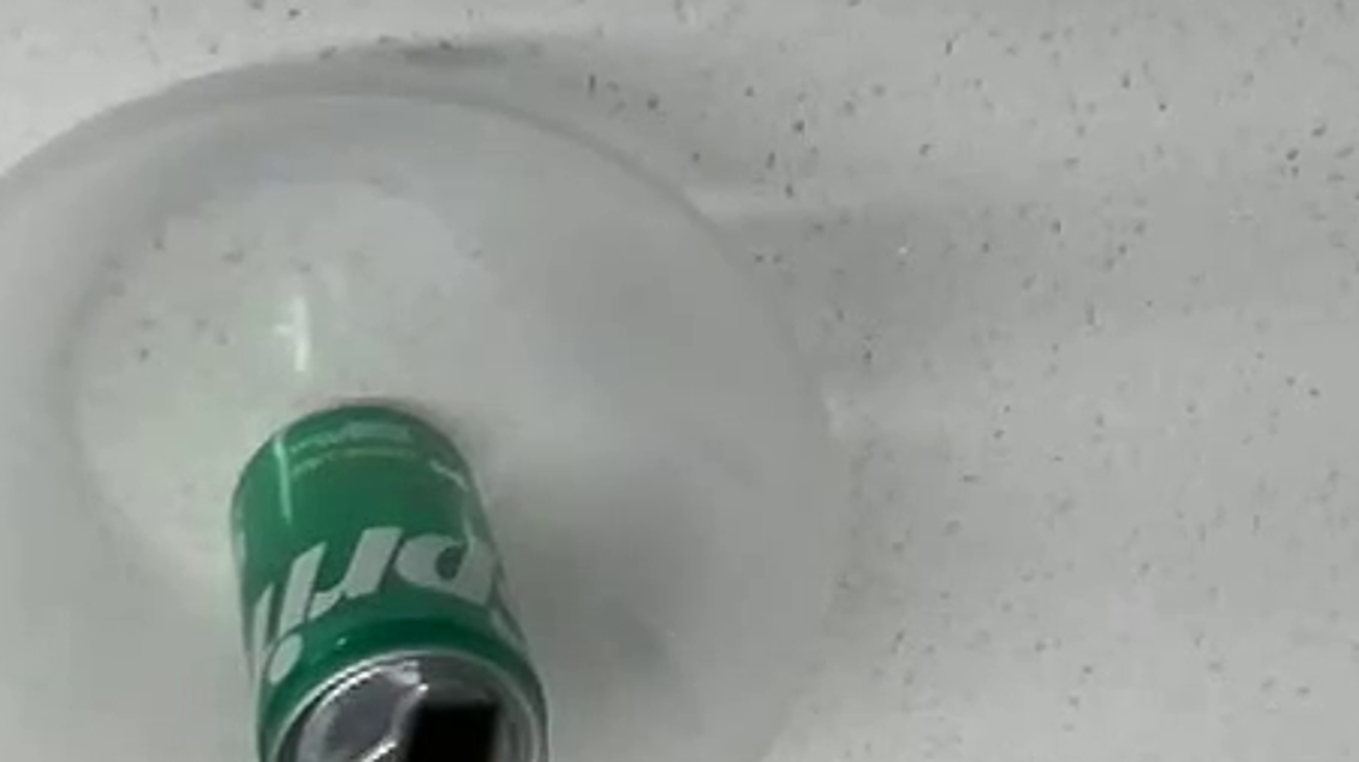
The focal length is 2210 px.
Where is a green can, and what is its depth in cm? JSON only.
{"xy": [381, 624], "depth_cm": 43.3}
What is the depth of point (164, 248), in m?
0.475
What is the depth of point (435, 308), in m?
0.495
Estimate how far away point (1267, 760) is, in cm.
61.8
